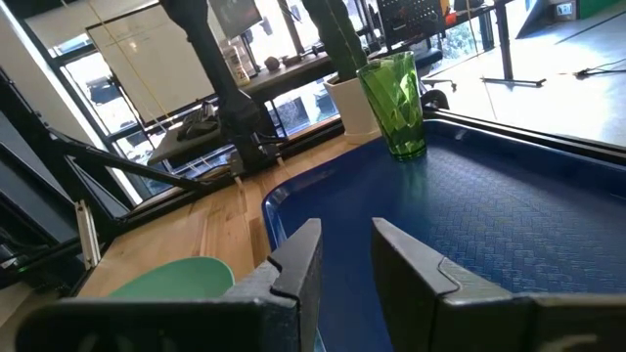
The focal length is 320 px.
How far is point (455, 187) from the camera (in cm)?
41.8
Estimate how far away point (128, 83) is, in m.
2.950
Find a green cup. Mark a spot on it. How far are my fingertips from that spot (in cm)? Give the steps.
Where the fingertips would meet: pixel (347, 231), depth ≈ 10.9 cm
Green cup: pixel (387, 76), depth ≈ 47.9 cm
Forward = object depth - fingertip depth = 47.9 - 10.9 = 37.0 cm
Right of the fingertips ≈ 9.7 cm
Down from the fingertips ≈ -17.1 cm
Distance = √(forward² + right² + down²) = √(37.0² + 9.7² + (-17.1)²) = 41.9 cm
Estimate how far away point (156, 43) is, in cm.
291.4
